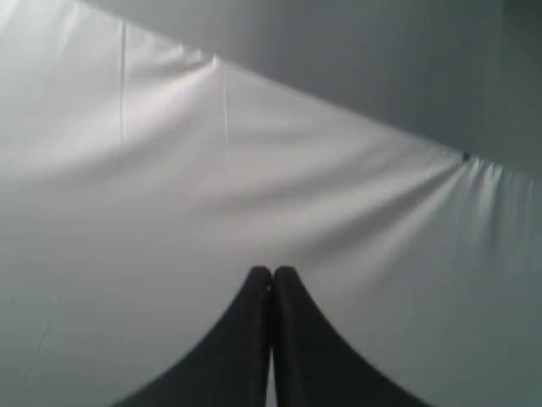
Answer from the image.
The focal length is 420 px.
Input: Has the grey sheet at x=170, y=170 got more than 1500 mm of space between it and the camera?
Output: No
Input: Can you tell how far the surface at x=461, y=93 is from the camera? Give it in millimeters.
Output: About 802 mm
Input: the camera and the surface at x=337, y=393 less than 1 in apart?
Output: No
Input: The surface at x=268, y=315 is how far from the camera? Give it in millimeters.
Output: About 93 mm
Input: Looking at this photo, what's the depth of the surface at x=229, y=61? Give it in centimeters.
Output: About 70.5 cm
